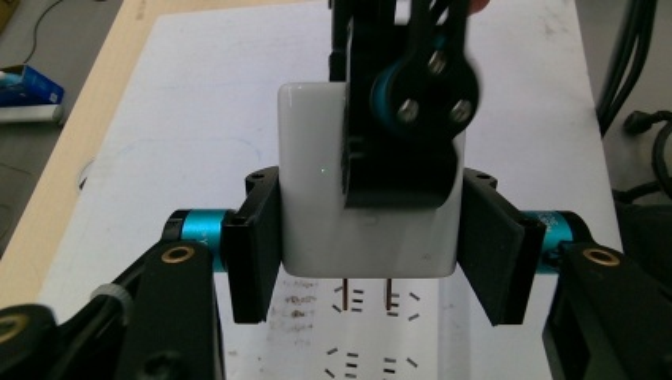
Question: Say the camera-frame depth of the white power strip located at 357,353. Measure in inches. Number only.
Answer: 9.1

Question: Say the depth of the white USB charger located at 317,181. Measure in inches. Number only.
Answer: 3.6

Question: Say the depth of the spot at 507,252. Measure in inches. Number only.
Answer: 2.9

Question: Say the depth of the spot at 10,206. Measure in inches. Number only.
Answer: 53.1

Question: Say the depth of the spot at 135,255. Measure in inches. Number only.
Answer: 12.8

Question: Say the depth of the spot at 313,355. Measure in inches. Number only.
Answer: 9.3

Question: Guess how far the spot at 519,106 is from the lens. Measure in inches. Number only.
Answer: 12.2

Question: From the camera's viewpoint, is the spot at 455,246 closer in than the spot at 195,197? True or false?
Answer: true

